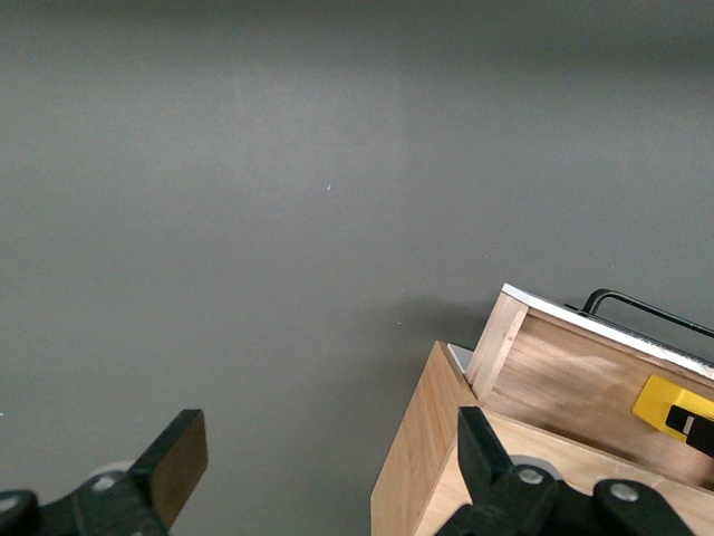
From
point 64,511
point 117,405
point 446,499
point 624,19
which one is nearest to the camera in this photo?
point 64,511

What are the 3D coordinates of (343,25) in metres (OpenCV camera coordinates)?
(-0.022, -0.307, 0.533)

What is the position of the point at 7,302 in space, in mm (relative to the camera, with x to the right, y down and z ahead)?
(-493, 41, 598)

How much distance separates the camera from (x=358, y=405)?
61.2cm

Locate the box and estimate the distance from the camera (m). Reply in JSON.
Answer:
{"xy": [418, 457], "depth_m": 0.480}

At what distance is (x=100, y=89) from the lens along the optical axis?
55.2cm

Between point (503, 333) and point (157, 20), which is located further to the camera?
point (157, 20)

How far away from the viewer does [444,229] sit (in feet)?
1.873

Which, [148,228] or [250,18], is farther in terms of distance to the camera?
[148,228]

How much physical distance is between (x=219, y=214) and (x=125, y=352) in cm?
24.0

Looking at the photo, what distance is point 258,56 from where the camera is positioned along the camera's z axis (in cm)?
54.1

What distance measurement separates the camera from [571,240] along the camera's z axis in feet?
1.869

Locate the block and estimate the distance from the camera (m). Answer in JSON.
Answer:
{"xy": [673, 408], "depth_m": 0.425}

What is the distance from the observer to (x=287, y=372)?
60.6 cm

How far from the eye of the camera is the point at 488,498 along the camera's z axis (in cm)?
9.8

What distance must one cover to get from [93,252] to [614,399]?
67.4cm

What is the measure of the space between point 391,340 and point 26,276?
1.678 feet

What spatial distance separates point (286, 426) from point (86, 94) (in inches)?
20.38

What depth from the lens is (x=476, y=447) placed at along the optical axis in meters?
0.124
